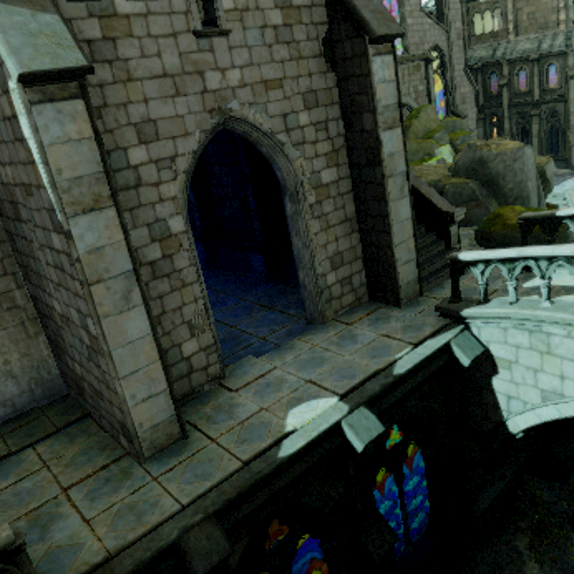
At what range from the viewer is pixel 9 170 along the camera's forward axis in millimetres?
8855

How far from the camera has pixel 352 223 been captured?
12.5 metres

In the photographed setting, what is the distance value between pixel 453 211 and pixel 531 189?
6066 mm

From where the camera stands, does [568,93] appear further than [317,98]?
Yes

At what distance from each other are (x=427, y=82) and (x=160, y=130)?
31.7m

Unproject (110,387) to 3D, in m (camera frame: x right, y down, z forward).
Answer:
(-2.79, 1.58, 8.80)

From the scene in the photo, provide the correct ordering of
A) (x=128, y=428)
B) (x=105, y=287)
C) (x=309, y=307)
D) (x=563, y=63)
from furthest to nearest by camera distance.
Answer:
(x=563, y=63), (x=309, y=307), (x=128, y=428), (x=105, y=287)

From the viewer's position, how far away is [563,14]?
3828 centimetres

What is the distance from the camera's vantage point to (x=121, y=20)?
855cm

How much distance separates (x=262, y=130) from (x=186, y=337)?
4.33 meters

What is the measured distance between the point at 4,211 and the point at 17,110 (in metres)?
3.59

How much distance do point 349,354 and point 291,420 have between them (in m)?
2.30

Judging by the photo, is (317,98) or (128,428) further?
(317,98)

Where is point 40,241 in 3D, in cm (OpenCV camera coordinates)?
(-399, -77, 897)

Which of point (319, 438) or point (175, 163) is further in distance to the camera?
point (175, 163)

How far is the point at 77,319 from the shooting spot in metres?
8.91

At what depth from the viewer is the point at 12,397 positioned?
1115 cm

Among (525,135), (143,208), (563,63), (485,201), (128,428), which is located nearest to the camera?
(128,428)

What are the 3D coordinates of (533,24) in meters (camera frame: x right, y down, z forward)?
(19.87, -21.20, 40.38)

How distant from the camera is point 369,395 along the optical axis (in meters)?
9.50

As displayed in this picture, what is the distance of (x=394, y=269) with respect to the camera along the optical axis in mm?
12270

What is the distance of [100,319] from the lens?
8148 mm

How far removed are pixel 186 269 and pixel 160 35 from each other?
4.09m
